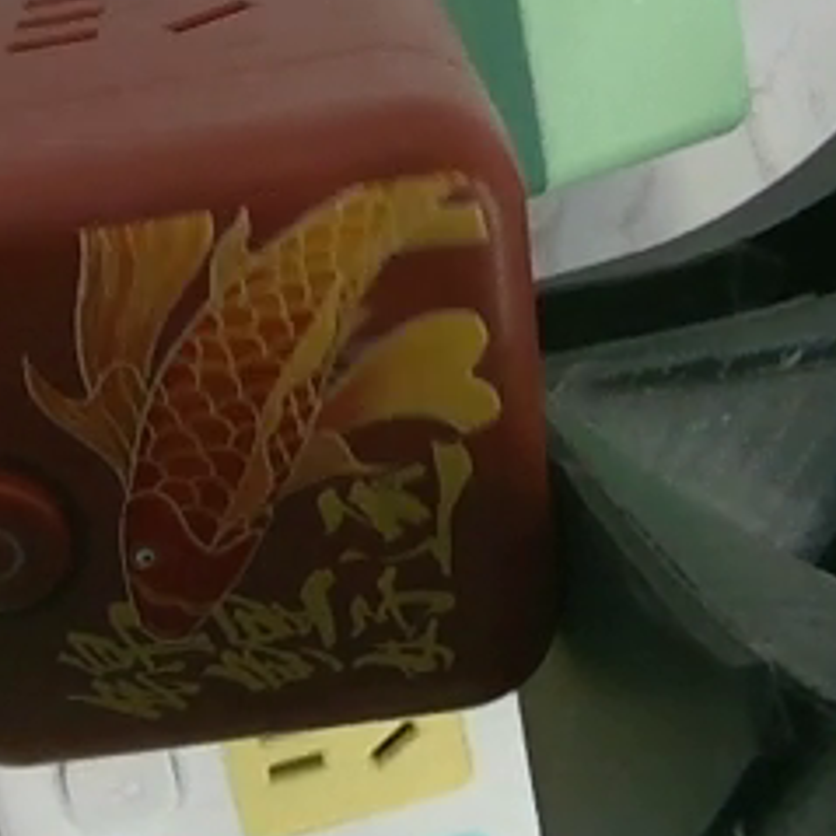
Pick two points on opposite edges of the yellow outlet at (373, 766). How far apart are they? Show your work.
True span ≈ 3.3 cm
Endpoints: (237, 797), (466, 746)
Span in the image = √((466 − 237)² + (797 − 746)²) = 235 px
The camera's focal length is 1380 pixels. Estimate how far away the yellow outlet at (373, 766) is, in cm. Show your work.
Depth = focal length × true span / span in the image = 1380 × 3.3 / 235 = 19.4 cm
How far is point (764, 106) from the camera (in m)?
0.326
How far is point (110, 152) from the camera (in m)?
0.097
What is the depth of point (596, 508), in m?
0.109
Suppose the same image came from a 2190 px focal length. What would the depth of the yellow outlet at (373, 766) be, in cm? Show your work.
Depth = focal length × true span / span in the image = 2190 × 3.3 / 235 = 30.8 cm
